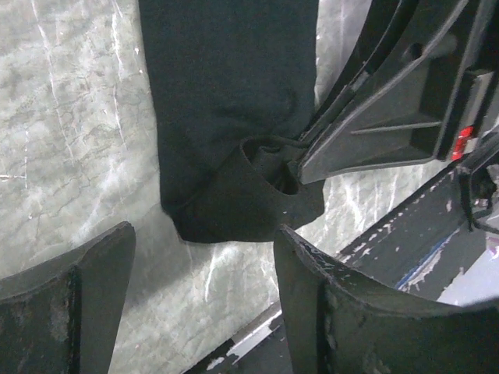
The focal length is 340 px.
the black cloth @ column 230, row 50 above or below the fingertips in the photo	above
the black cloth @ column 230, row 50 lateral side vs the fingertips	right
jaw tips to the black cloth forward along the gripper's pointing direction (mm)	82
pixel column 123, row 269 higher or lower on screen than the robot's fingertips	lower
